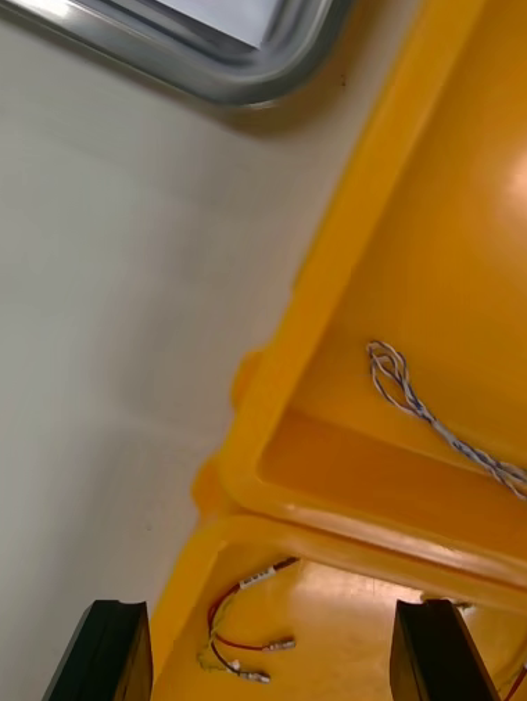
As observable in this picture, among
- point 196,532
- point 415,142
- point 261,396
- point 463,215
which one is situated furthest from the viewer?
point 463,215

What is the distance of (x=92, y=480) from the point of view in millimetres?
292

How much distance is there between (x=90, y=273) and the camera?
24.9 centimetres

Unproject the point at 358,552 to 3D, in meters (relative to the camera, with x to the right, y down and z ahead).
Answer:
(0.042, 0.090, 0.242)

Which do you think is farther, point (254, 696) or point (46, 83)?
point (254, 696)

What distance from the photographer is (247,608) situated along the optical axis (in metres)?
0.34

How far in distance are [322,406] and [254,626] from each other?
16.0 centimetres

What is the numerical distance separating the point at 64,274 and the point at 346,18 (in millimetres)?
160

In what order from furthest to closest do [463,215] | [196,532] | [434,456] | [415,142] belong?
[434,456], [463,215], [196,532], [415,142]

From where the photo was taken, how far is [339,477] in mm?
250

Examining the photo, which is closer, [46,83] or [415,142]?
[415,142]

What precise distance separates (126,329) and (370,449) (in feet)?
0.45

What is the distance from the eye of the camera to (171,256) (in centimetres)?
24.9

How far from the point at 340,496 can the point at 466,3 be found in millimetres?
186

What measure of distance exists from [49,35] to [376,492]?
9.32 inches

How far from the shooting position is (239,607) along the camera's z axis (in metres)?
0.34

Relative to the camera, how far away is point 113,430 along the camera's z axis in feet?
0.92

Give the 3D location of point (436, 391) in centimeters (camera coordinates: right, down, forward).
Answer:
(9.1, 2.2, 28.6)

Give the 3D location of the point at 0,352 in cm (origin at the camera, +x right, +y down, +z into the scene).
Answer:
(-12.5, 0.1, 26.0)

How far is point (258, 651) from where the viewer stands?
0.35 meters

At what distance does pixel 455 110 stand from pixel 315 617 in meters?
0.30

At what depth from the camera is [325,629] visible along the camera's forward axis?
13.70 inches

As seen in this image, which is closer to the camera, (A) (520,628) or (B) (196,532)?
(B) (196,532)
